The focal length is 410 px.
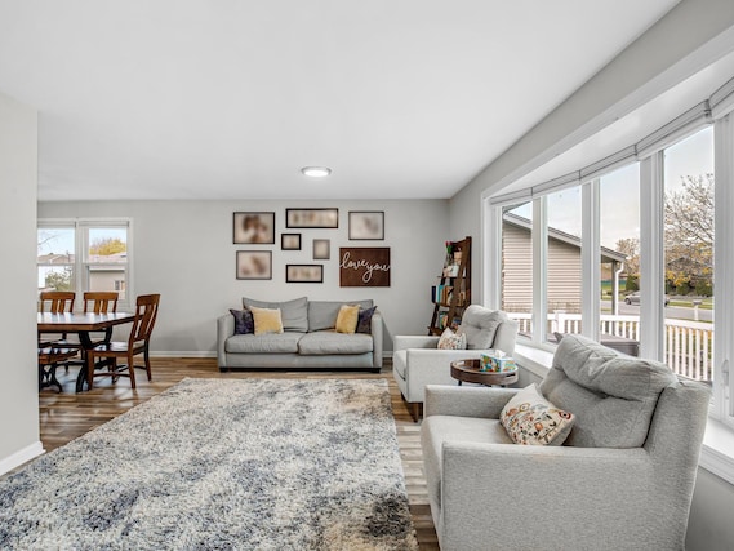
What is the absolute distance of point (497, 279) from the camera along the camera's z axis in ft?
14.7

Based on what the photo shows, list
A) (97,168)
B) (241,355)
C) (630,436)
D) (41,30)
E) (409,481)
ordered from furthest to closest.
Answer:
1. (241,355)
2. (97,168)
3. (409,481)
4. (41,30)
5. (630,436)

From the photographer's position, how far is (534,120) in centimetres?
294

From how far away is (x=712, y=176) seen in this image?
6.44 ft

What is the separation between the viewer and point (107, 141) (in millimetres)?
3375

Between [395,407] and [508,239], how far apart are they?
210 cm

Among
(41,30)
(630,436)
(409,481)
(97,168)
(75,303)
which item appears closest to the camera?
(630,436)

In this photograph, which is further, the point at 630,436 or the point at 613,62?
the point at 613,62

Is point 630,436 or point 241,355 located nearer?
point 630,436

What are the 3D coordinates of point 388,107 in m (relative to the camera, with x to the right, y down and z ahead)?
(0.14, -1.12, 2.72)

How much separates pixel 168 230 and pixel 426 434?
17.5 feet

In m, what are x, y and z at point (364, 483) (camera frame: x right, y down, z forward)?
(-0.02, 1.20, 2.35)

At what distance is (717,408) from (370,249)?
4547 mm

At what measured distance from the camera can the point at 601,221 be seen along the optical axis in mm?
3006

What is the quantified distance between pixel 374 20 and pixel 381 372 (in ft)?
13.6

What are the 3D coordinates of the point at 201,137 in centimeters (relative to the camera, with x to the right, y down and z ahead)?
(-135, -113, 329)

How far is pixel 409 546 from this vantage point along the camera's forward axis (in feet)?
5.95

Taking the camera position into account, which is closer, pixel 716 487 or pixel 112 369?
pixel 716 487

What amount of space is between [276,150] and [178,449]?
8.28ft

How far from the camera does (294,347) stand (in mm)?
5108

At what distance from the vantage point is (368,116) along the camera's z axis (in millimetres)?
2876

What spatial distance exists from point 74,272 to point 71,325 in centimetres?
268

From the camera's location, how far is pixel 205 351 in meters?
6.00
